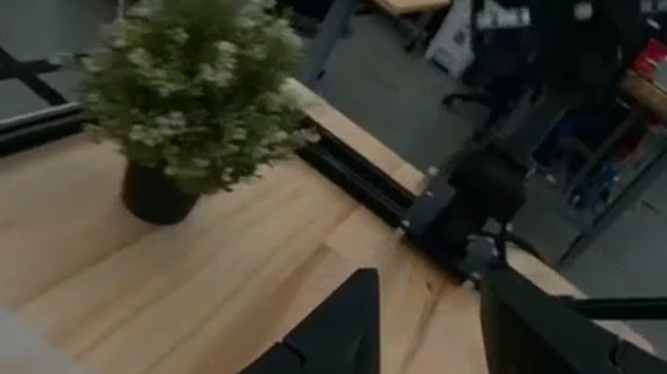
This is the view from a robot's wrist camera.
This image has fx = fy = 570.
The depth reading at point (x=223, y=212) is 61.7 centimetres.
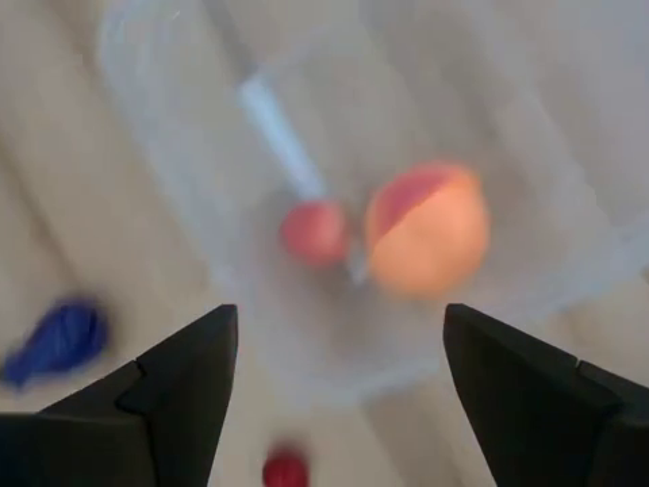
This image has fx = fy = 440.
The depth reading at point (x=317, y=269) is 22.7 centimetres.
